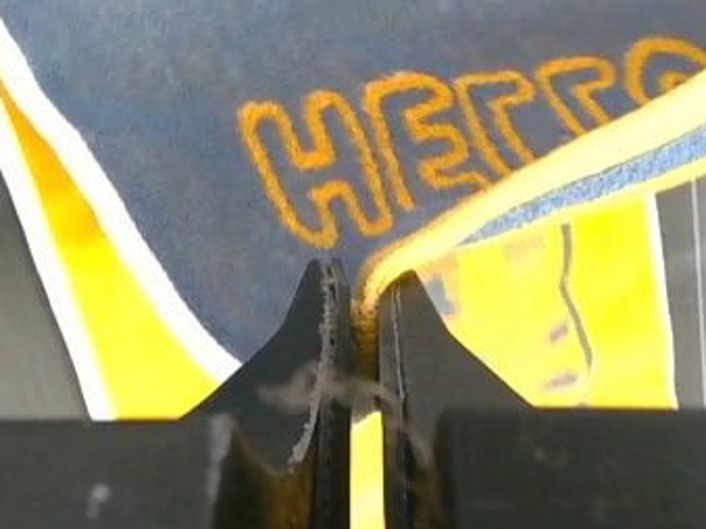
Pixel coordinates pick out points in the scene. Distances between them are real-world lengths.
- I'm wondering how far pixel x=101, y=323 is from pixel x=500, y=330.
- About 15.9 cm.
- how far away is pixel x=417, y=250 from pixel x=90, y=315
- About 13.7 cm.
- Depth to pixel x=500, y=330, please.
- About 33.2 cm.
